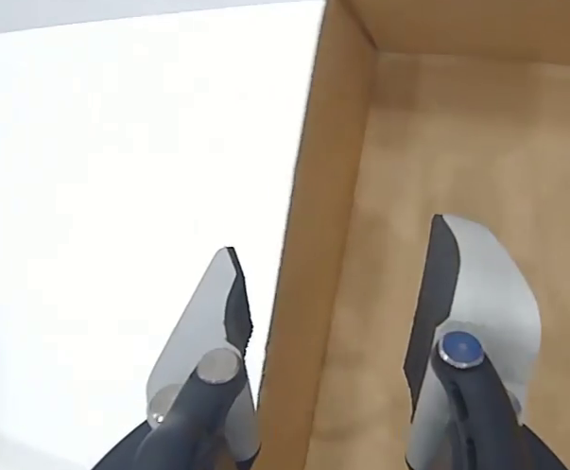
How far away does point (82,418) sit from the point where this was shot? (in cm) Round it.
about 31 centimetres
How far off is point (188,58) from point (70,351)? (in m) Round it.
about 0.20 metres
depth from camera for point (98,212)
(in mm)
about 300 millimetres
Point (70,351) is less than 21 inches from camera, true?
yes
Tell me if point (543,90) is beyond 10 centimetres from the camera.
yes
